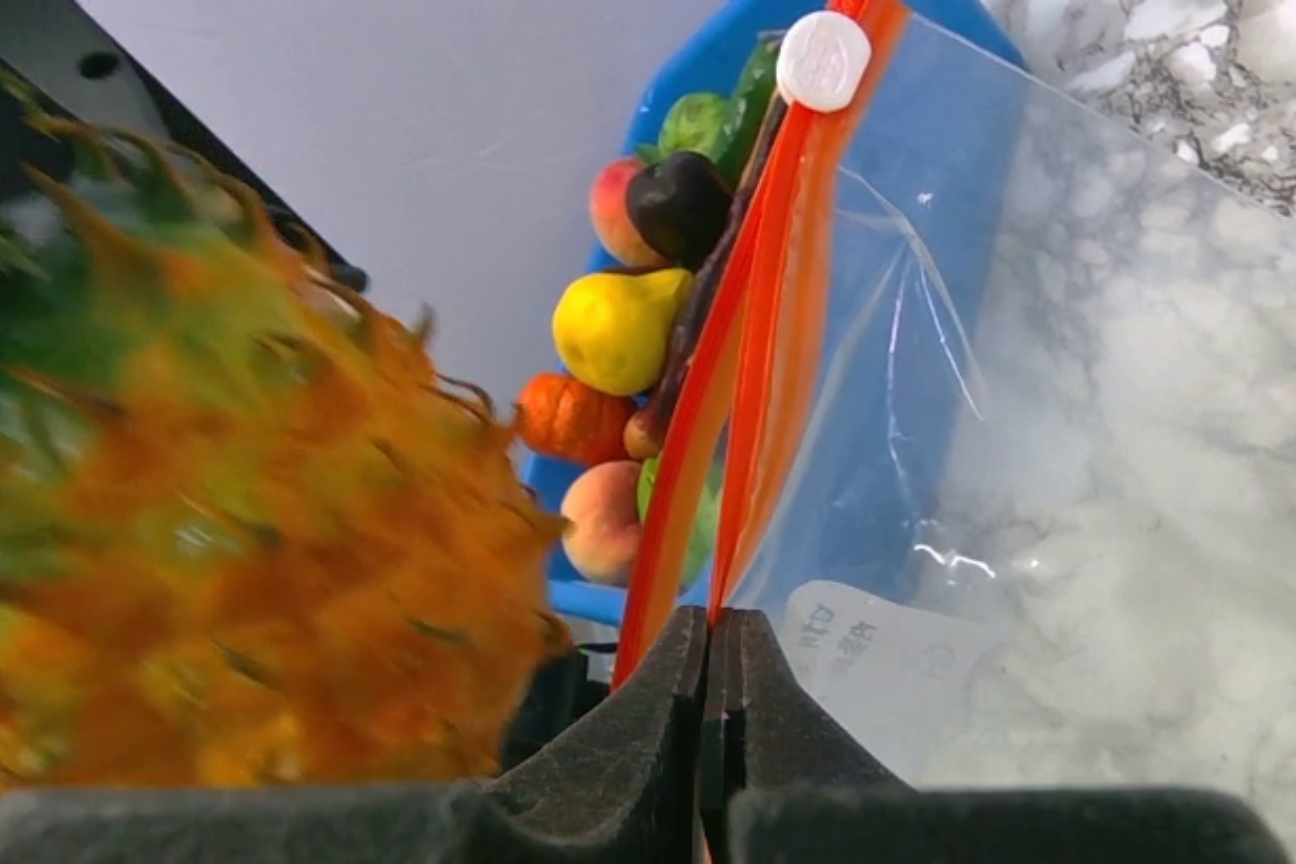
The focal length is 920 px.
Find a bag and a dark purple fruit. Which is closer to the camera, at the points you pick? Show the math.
Bag: at (1147, 541), depth ≈ 35.1 cm
Dark purple fruit: at (678, 194), depth ≈ 53.2 cm
Comparison: 35.1 < 53.2
Answer: bag
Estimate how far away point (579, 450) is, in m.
0.56
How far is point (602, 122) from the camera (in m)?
0.67
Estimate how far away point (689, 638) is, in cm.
12.3
